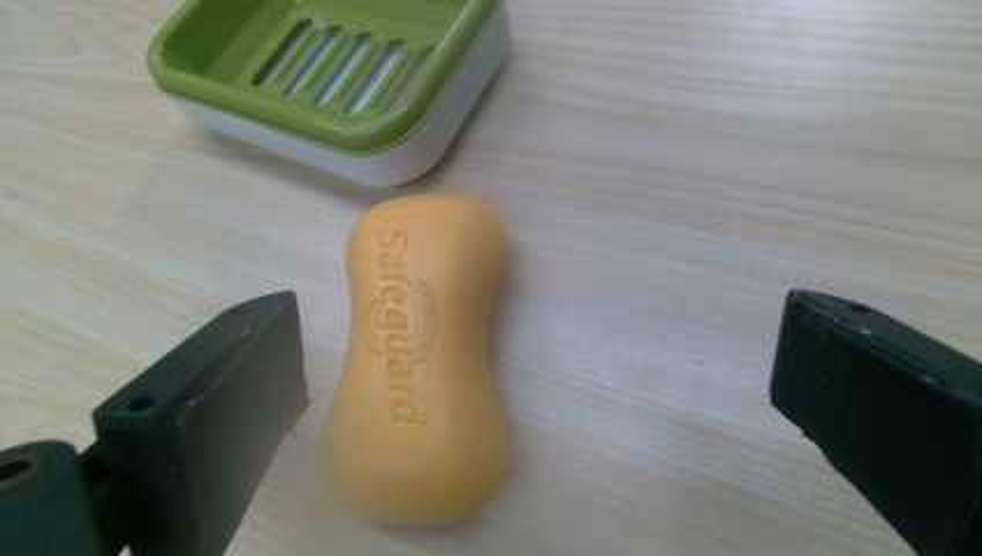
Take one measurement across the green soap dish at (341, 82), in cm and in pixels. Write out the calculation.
Physical span ≈ 12.0 cm
Edge pixels: (170, 92), (480, 92)
Apparent span = 480 − 170 = 310 px
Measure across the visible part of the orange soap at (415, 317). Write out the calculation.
Physical span ≈ 9.1 cm
Edge pixels: (415, 195), (415, 522)
Apparent span = 522 − 195 = 327 px
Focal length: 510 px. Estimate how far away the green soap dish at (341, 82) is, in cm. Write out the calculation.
Depth = focal length × physical span ÷ apparent span = 510 × 12.0 ÷ 310 = 19.7 cm
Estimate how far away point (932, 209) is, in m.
0.149
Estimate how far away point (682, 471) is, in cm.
13.6
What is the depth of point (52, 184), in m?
0.234
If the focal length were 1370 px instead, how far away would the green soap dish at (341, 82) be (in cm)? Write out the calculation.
Depth = focal length × physical span ÷ apparent span = 1370 × 12.0 ÷ 310 = 53.0 cm
